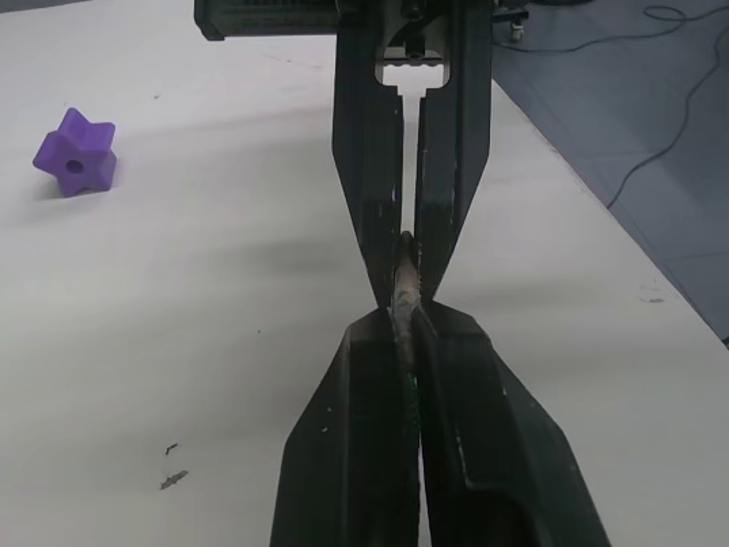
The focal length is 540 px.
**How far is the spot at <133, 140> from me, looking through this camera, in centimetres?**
Its depth is about 29.2 centimetres.

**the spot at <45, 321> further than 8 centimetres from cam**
yes

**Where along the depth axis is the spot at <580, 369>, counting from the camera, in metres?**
Maybe 0.162 metres.

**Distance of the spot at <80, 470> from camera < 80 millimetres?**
no

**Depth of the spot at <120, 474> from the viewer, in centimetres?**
Close to 14.6 centimetres.

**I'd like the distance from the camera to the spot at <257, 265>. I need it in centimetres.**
The spot at <257, 265> sits about 20.6 centimetres away.

